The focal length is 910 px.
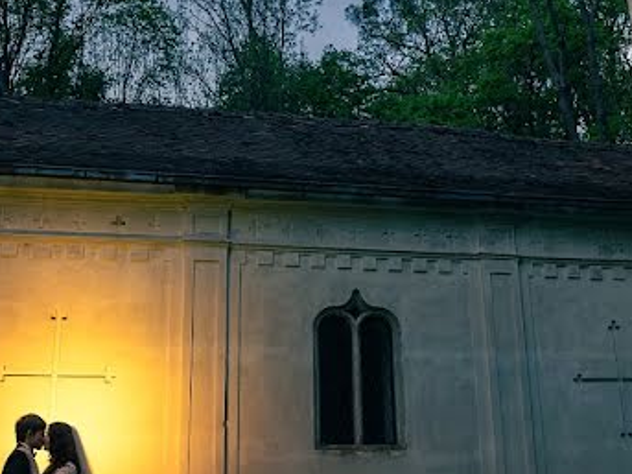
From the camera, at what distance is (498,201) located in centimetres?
1368

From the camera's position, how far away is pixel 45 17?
98.3 feet

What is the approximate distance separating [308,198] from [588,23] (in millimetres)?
15269

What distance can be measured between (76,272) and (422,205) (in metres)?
5.09

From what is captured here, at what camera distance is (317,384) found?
12894 millimetres

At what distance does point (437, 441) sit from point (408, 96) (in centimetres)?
1972

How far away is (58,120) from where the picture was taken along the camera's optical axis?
15.3 m

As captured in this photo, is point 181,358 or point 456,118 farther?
point 456,118

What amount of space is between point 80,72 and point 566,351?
21449 millimetres

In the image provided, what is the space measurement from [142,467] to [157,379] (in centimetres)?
115

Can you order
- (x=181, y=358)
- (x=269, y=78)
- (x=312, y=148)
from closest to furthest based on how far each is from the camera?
(x=181, y=358) → (x=312, y=148) → (x=269, y=78)

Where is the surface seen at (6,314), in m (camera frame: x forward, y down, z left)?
(12.16, 1.02, 4.09)

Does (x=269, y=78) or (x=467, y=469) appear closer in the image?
(x=467, y=469)

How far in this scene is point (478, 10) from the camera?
30.4 m

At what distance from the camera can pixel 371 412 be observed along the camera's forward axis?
519 inches

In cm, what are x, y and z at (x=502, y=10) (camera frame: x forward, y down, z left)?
(2923, -737, -606)

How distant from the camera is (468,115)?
28.9 meters

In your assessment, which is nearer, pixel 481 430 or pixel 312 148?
pixel 481 430

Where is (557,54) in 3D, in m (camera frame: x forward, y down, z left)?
(27.24, -5.54, -7.33)

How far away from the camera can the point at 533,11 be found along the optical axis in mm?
26344

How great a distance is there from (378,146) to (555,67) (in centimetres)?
1248

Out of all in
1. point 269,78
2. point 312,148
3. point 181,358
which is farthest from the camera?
point 269,78

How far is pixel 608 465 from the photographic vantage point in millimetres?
13344
